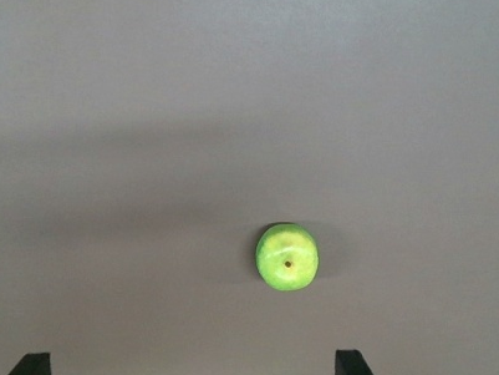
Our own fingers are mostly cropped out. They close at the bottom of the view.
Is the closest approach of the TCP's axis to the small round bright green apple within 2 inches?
No.
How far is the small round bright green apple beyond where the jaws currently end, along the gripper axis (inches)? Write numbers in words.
Sixteen inches.
